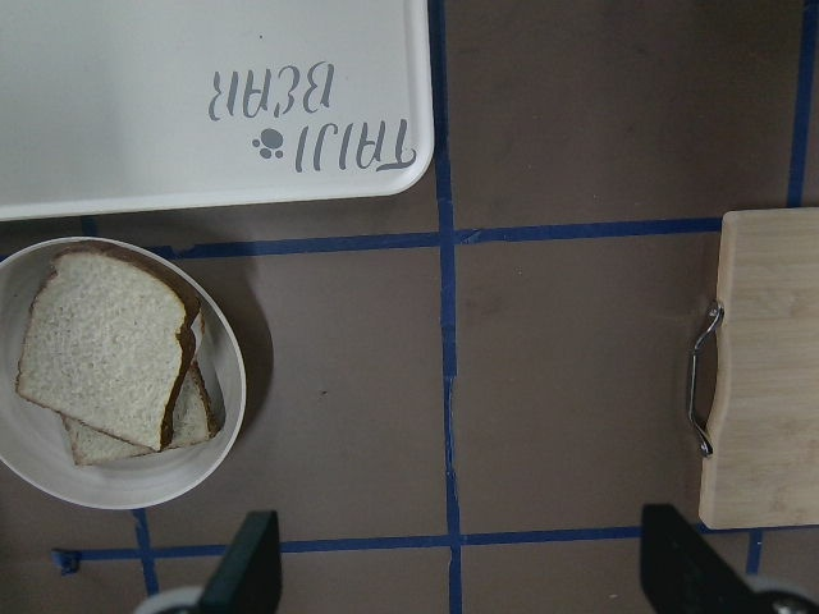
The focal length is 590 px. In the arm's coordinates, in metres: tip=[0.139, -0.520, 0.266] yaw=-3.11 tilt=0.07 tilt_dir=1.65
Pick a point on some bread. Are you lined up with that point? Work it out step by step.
Bread: at (109, 344)
Where the gripper would land: (430, 324)
Error right in the image ~ -0.211 m
Error up in the image ~ 0.000 m
Image right, in the arm's axes = (cos(yaw), sin(yaw)) = (cos(-3.11), sin(-3.11)) = (-1.000, -0.032)
Image up, in the arm's axes = (-sin(yaw), cos(yaw)) = (0.032, -1.000)
Move = error right * image right + error up * image up = -0.211 * (-1.000, -0.032) + 0.000 * (0.032, -1.000) = (0.211, 0.007) m
New position = tip + move = (0.139, -0.520) + (0.211, 0.007) = (0.350, -0.513) m
Distance to move = sqrt(0.211**2 + 0.007**2) = 0.211 m
Lined up (within 0.02 m)? 0.211 >= 0.02, so no
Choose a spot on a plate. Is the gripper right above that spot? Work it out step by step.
Plate: at (35, 450)
Where the gripper would land: (430, 324)
Error right in the image ~ -0.287 m
Error up in the image ~ -0.082 m
Image right, in the arm's axes = (cos(yaw), sin(yaw)) = (cos(-3.11), sin(-3.11)) = (-1.000, -0.032)
Image up, in the arm's axes = (-sin(yaw), cos(yaw)) = (0.032, -1.000)
Move = error right * image right + error up * image up = -0.287 * (-1.000, -0.032) + (-0.082) * (0.032, -1.000) = (0.284, 0.091) m
New position = tip + move = (0.139, -0.520) + (0.284, 0.091) = (0.423, -0.429) m
Distance to move = sqrt(0.284**2 + 0.091**2) = 0.298 m
Lined up (within 0.02 m)? 0.298 >= 0.02, so no
